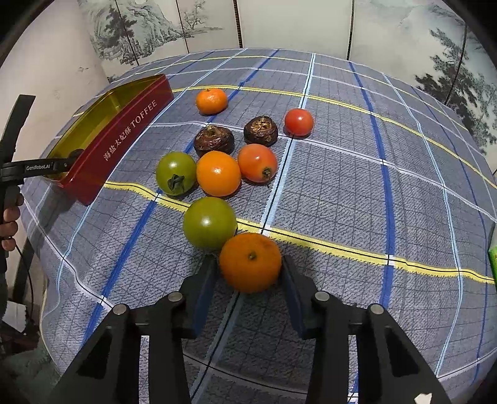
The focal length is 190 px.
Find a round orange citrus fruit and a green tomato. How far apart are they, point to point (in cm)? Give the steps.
Round orange citrus fruit: pixel (250, 263), depth ≈ 10.2 cm
Green tomato: pixel (208, 222), depth ≈ 11.5 cm
Offset across the image ≈ 3.3 cm
Depth offset = 11.5 - 10.2 = 1.3 cm
Straight-line distance = sqrt(offset across the image^2 + depth offset^2) = sqrt(3.3^2 + 1.3^2) = 3.5 cm
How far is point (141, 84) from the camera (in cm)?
26.0
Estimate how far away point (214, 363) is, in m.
0.10
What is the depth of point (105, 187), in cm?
18.5
